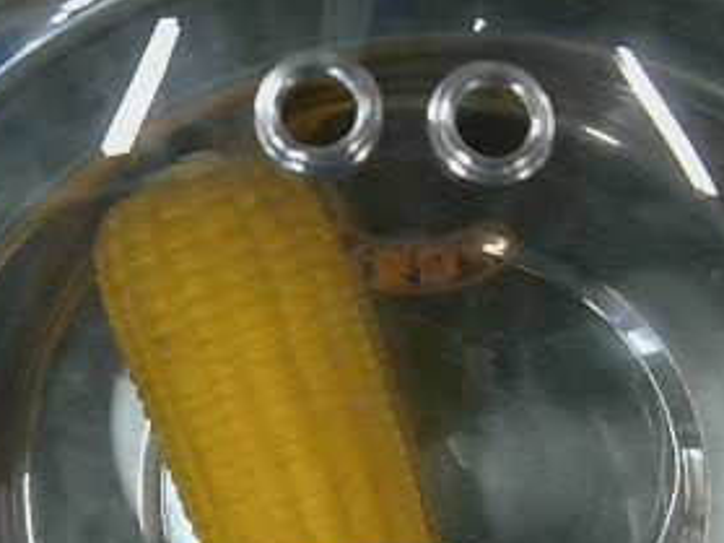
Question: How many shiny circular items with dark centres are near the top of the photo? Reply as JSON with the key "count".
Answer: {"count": 2}

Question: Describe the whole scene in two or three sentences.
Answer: A yellow corn cob lies at a slant, seen in or through a clear, round, glassy object with bright reflections. Shiny metal rings with dark centres sit near the top, and a curved orange shape with dark markings shows beside the cob. The background is dark and greyish.

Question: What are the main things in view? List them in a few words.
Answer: corn cob, metal rings, clear glassy object, curved orange shape

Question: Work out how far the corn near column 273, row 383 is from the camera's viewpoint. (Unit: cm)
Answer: The camera is 23.0 centimetres from the corn near column 273, row 383.

